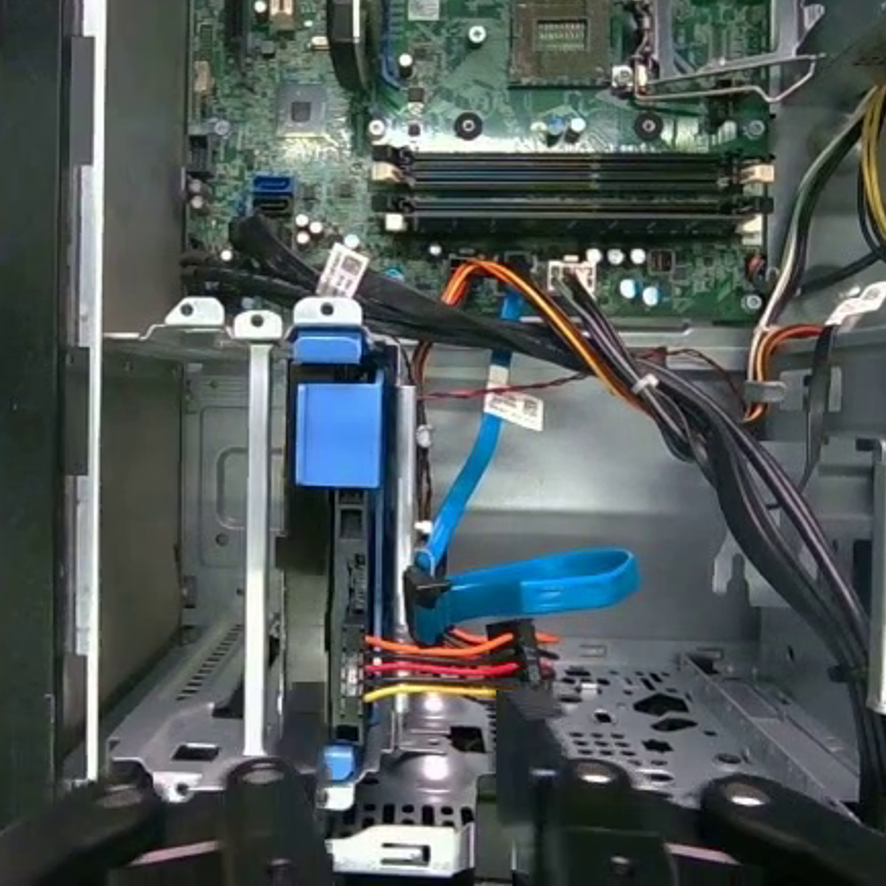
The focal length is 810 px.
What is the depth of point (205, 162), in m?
0.34
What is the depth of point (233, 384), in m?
0.37
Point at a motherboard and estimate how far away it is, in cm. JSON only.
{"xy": [417, 88], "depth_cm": 34.4}
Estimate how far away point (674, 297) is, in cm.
33.9
